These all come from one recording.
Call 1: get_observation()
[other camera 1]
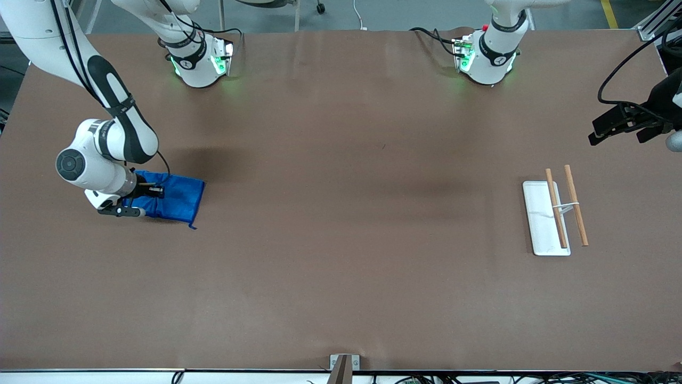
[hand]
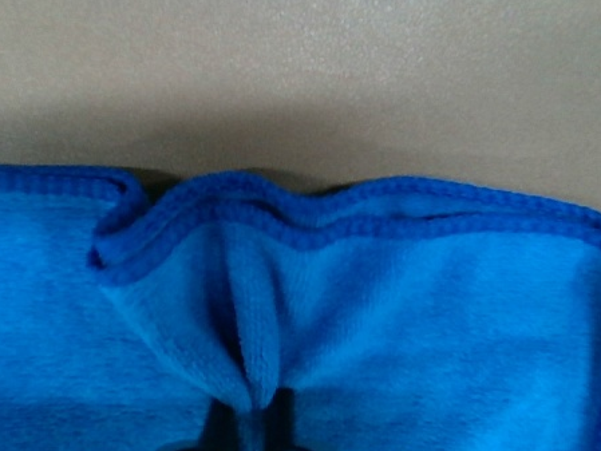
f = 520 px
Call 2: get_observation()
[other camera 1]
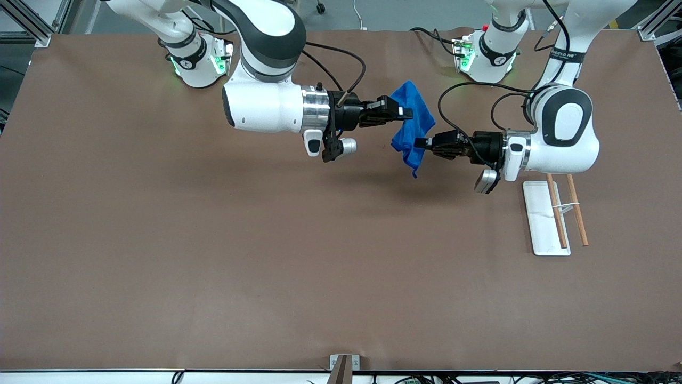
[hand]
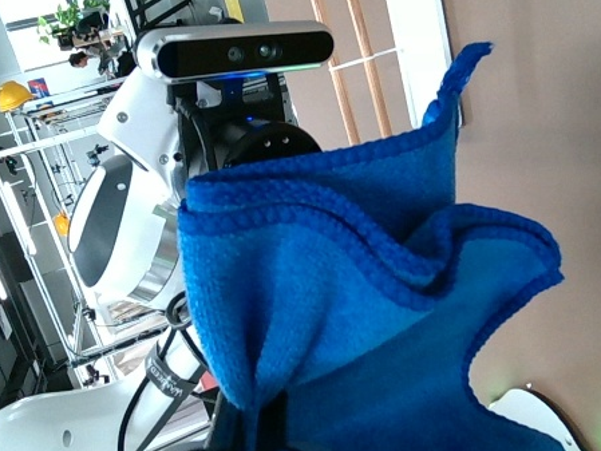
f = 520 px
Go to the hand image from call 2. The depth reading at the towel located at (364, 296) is 14.2cm.
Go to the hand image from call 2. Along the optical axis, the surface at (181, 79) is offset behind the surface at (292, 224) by 14.4cm.
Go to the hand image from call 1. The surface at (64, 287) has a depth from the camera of 13.5cm.
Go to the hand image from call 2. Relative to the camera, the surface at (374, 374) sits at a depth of 16.1cm.
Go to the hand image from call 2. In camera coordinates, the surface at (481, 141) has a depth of 63.5cm.
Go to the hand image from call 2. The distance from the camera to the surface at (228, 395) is 14.1cm.
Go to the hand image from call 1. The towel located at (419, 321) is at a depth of 14.5cm.
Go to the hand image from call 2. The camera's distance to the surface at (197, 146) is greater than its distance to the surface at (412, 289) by 15.7cm.
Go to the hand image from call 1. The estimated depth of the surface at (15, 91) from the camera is 12.5cm.
